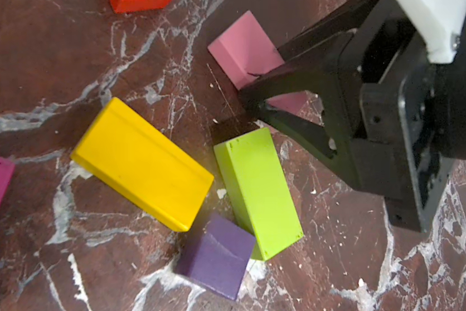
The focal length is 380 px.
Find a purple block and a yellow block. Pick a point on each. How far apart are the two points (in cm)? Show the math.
Purple block: pixel (214, 258), depth ≈ 17.4 cm
Yellow block: pixel (121, 151), depth ≈ 16.0 cm
Offset across the image ≈ 6.1 cm
Depth offset = 17.4 - 16.0 = 1.4 cm
Straight-line distance = √(offset across the image² + depth offset²) = √(6.1² + 1.4²) = 6.3 cm
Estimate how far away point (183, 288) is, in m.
0.180
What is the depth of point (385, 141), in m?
0.129
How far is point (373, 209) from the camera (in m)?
0.263
